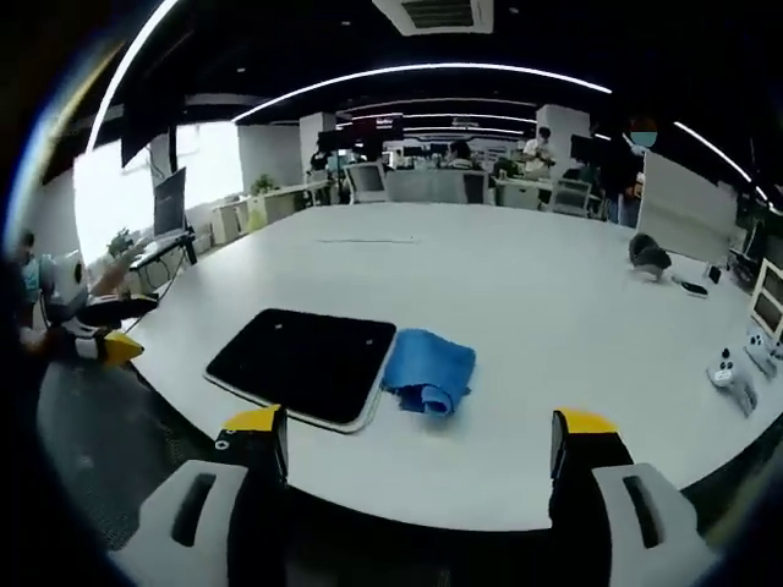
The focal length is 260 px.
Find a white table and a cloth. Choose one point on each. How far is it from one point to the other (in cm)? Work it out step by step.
White table: pixel (527, 306), depth ≈ 35.4 cm
Cloth: pixel (427, 371), depth ≈ 21.0 cm
Difference across the image ≈ 17.0 cm
Depth difference = 35.4 - 21.0 = 14.4 cm
Distance = √(difference across the image² + depth difference²) = √(17.0² + 14.4²) = 22.3 cm
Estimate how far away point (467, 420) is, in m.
0.204
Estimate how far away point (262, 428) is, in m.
0.080
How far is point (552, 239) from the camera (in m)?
0.654
